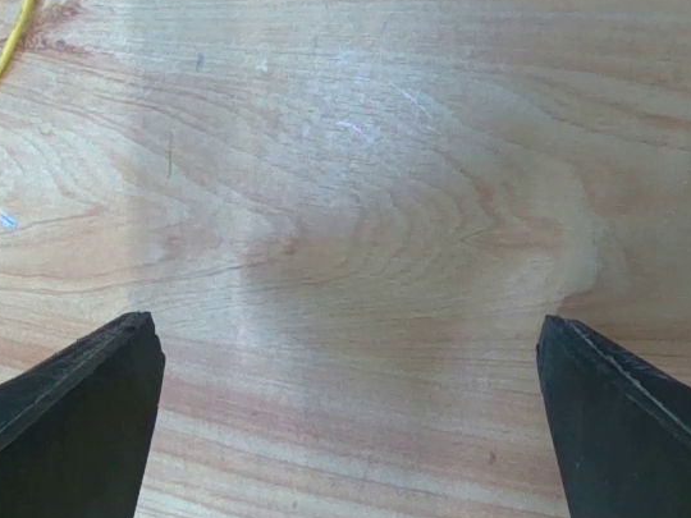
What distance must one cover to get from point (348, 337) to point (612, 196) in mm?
58

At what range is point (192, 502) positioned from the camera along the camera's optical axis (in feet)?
0.623

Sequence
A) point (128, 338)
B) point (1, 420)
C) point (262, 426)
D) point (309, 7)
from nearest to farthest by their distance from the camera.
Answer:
point (1, 420) < point (128, 338) < point (309, 7) < point (262, 426)

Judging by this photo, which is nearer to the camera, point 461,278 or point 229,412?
point 461,278

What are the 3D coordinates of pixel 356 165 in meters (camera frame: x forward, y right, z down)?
(0.157, 0.002, -0.018)

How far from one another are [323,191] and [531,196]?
0.040 m

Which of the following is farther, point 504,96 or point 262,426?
point 262,426

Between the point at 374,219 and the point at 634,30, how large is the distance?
5.7 cm

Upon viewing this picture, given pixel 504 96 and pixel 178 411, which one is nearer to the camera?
pixel 504 96

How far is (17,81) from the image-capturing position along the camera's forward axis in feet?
0.591

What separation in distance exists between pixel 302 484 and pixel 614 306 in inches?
3.02

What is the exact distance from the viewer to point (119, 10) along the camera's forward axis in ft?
0.549

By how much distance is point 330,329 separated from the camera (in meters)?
0.167

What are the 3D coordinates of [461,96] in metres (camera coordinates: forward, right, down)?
(0.147, 0.021, -0.029)

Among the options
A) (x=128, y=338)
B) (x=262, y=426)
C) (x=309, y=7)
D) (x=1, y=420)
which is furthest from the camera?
(x=262, y=426)

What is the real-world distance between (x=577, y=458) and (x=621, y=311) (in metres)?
0.029

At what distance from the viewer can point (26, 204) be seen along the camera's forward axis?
0.187m

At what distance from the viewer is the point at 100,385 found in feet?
0.386

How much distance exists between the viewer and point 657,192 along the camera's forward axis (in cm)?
13.9

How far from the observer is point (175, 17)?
0.163 m

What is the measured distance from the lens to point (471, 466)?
16.4cm

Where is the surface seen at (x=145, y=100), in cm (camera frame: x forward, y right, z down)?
(17.0, -4.1, -3.3)
